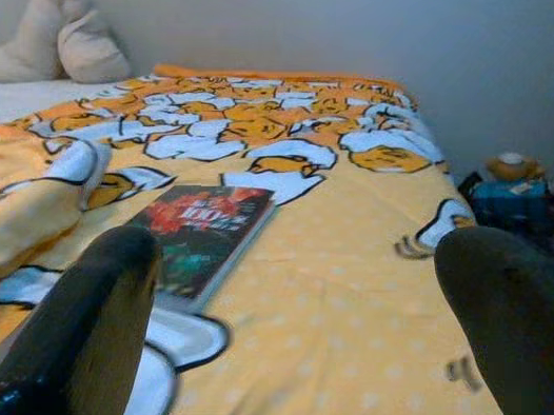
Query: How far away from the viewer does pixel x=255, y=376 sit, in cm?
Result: 30.1 cm.
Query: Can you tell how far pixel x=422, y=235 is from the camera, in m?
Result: 0.466 m.
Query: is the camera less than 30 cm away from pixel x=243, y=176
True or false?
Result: False.
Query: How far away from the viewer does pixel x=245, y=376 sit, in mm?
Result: 301 mm.
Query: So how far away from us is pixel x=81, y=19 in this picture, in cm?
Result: 137.1 cm.
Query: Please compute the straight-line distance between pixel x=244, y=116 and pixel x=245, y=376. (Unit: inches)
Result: 28.9 in.
